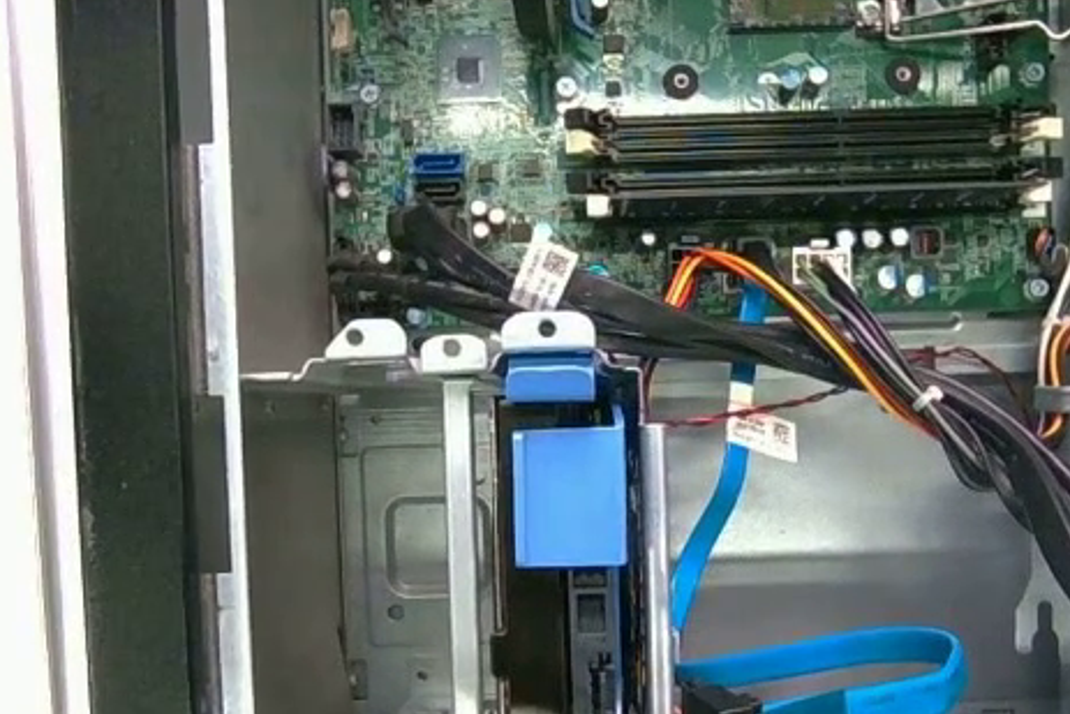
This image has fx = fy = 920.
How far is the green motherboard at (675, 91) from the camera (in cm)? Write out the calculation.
Real size ≈ 24.5 cm
Edge pixels: (327, 91), (1048, 91)
Size in the image = 1048 - 327 = 721 px
Distance = focal length · real size / size in the image = 920 · 24.5 / 721 = 31.3 cm
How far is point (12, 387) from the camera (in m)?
0.337
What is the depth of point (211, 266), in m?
0.163
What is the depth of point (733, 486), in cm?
26.4
